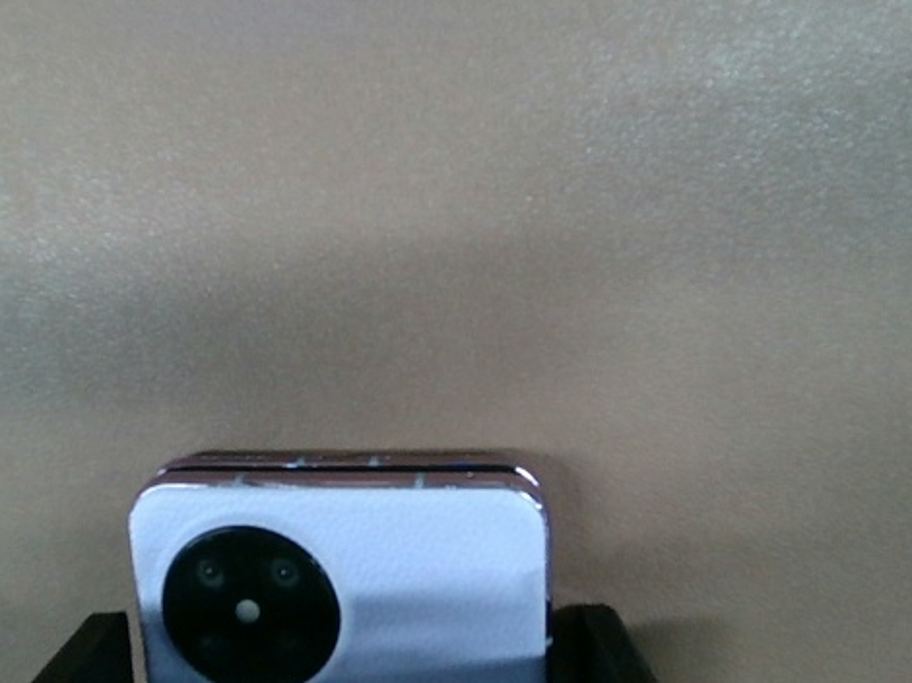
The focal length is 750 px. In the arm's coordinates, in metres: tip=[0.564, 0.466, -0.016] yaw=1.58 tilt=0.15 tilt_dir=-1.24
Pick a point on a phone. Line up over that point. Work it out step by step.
Phone: pixel (342, 641)
Going straight down, the gripper lands at: (353, 623)
Error right in the picture ~ 0.005 m
Error up in the picture ~ 0.016 m (measured parallel to the ground, though from here the point appears below the landing spot)
Picture right, in the arm's axes = (cos(yaw), sin(yaw)) = (cos(1.58), sin(1.58)) = (-0.009, 1.000)
Picture up, in the arm's axes = (-sin(yaw), cos(yaw)) = (-1.000, -0.009)
Move = error right * picture right + error up * picture up = 0.005 * (-0.009, 1.000) + 0.016 * (-1.000, -0.009) = (-0.016, 0.005) m
Goal = tip + move = (0.564, 0.466) + (-0.016, 0.005) = (0.548, 0.471) m
Distance to move = sqrt((-0.016)**2 + 0.005**2) = 0.017 m
Lined up before the move (within 0.02 m)? 0.017 < 0.02, so yes
